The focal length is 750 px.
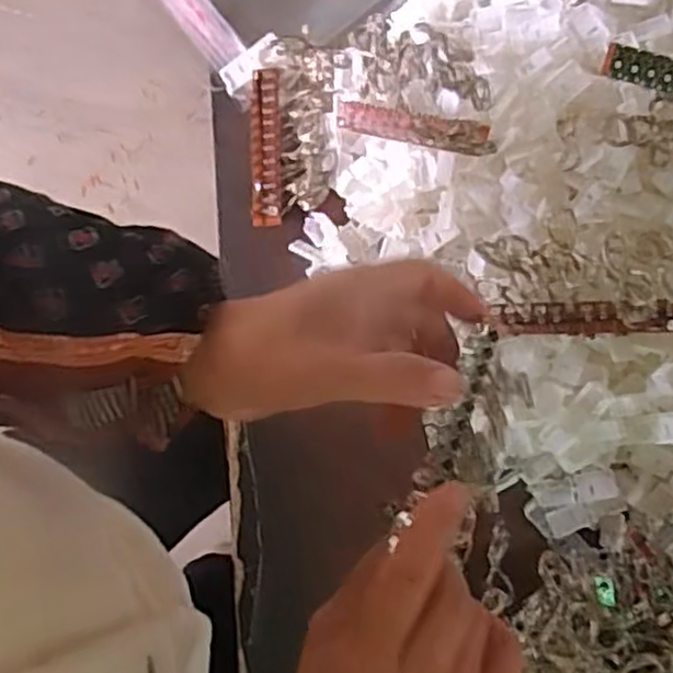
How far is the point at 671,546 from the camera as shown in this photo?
0.499 metres

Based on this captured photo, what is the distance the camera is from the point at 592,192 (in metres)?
0.447

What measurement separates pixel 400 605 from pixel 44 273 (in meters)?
0.194

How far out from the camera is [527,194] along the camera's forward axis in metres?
0.471

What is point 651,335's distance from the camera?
453 mm

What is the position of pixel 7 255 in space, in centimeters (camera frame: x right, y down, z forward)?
(-13.2, -3.4, 32.2)

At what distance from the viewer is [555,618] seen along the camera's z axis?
46.0 cm

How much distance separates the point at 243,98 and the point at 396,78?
0.143 metres

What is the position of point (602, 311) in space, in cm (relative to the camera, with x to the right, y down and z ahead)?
(16.8, -1.6, 45.0)

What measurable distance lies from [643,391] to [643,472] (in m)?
0.063

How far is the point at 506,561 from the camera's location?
21.49 inches

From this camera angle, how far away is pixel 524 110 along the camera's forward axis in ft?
1.528

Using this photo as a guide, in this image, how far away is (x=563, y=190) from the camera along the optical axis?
46.7cm

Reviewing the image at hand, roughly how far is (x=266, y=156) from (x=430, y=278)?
277mm

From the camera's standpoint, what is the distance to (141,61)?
1439mm

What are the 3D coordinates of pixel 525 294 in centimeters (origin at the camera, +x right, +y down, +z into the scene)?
(12.4, -2.8, 46.9)

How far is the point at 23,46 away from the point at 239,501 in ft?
4.003
